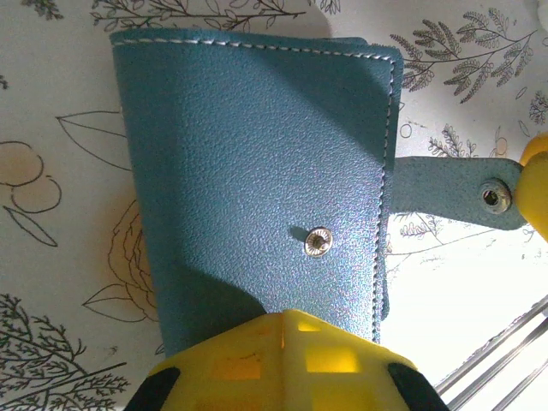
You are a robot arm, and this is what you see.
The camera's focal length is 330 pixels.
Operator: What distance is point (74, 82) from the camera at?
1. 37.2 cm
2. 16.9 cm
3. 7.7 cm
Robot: 3. 7.7 cm
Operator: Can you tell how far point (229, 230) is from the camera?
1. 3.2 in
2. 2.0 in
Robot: 1. 3.2 in
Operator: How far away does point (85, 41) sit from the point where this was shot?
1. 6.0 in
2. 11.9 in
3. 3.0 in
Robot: 3. 3.0 in
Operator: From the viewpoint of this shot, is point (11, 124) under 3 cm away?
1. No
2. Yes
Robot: 1. No
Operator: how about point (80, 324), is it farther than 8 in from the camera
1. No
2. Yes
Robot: 1. No
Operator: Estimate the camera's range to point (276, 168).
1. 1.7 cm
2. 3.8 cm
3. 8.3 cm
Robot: 3. 8.3 cm
